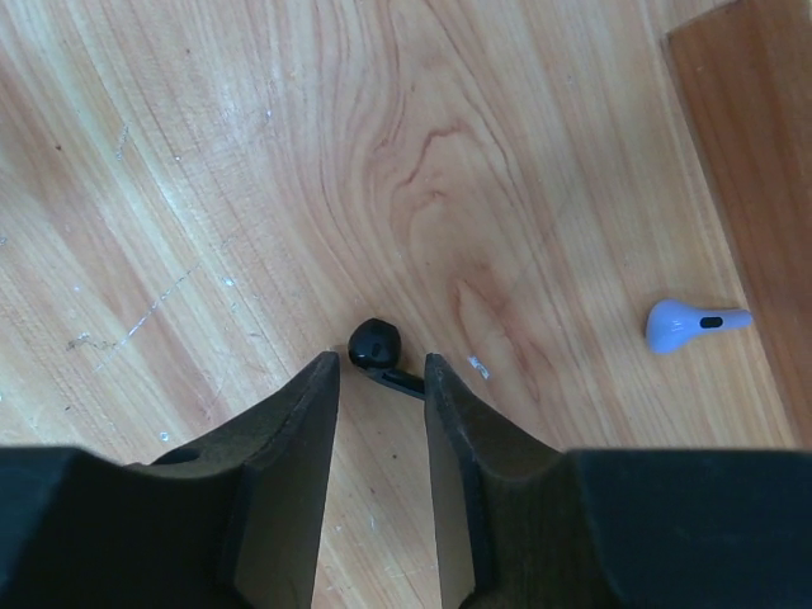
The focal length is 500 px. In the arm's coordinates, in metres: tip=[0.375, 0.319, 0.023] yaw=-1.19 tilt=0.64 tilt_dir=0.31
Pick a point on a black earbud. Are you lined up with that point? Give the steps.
Black earbud: pixel (373, 348)
Spot straight below the gripper: (380, 366)
Error right in the picture: about -0.003 m
Error up in the picture: about 0.007 m
Picture right, in the arm's axes = (cos(yaw), sin(yaw)) = (cos(-1.19), sin(-1.19)) = (0.372, -0.928)
Picture up, in the arm's axes = (-sin(yaw), cos(yaw)) = (0.928, 0.372)
Move = error right * picture right + error up * picture up = -0.003 * (0.372, -0.928) + 0.007 * (0.928, 0.372) = (0.005, 0.005) m
New position = tip + move = (0.375, 0.319) + (0.005, 0.005) = (0.380, 0.324) m
Length of the move = sqrt(0.005^2 + 0.005^2) = 0.007 m
Lined up (within 0.02 m)? 0.007 < 0.02, so yes
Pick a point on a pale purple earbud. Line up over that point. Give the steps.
Pale purple earbud: pixel (678, 322)
Spot straight below the gripper: (380, 366)
Error right in the picture: about 0.086 m
Error up in the picture: about 0.015 m
Picture right, in the arm's axes = (cos(yaw), sin(yaw)) = (cos(-1.19), sin(-1.19)) = (0.372, -0.928)
Picture up, in the arm's axes = (-sin(yaw), cos(yaw)) = (0.928, 0.372)
Move = error right * picture right + error up * picture up = 0.086 * (0.372, -0.928) + 0.015 * (0.928, 0.372) = (0.046, -0.074) m
New position = tip + move = (0.375, 0.319) + (0.046, -0.074) = (0.421, 0.245) m
Length of the move = sqrt(0.046^2 + (-0.074)^2) = 0.087 m
Lined up before the move (within 0.02 m)? 0.087 >= 0.02, so no
